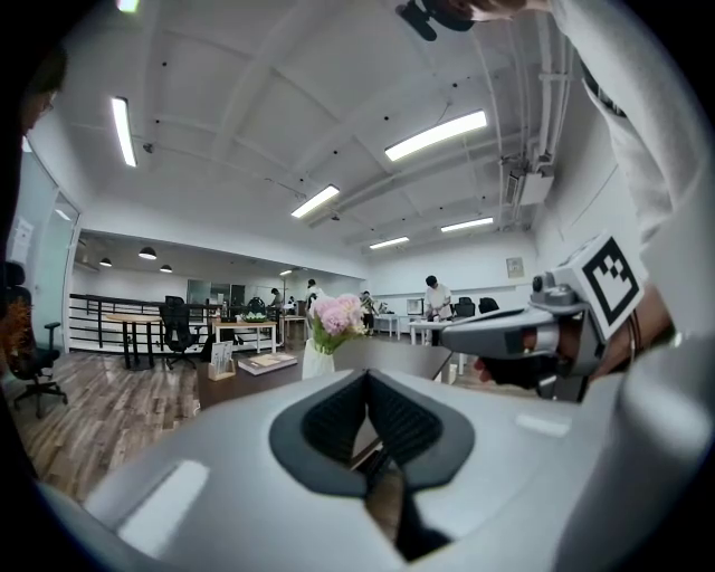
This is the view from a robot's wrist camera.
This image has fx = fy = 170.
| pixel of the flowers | [339, 317] |
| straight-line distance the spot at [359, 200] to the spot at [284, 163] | 5.6 feet. |
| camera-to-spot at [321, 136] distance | 7.0 feet. |
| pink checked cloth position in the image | No pink checked cloth in view. |
